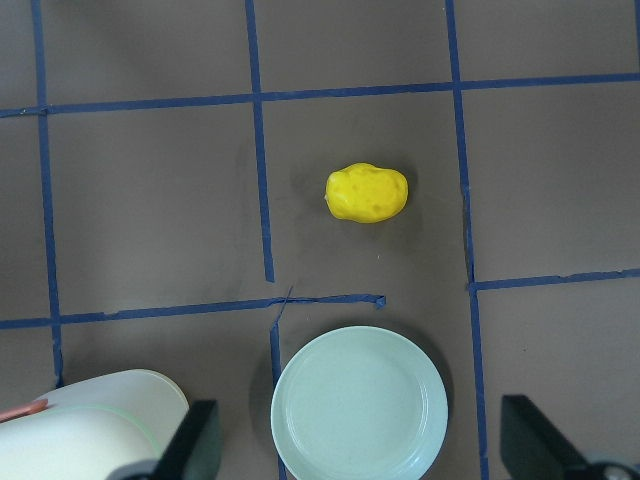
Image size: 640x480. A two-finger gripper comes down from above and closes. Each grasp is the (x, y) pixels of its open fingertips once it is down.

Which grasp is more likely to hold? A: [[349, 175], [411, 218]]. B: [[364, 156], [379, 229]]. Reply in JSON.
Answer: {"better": "B", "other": "finger_hits_object"}

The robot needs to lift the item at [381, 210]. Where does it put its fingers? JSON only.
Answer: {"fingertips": [[362, 231], [368, 156]]}

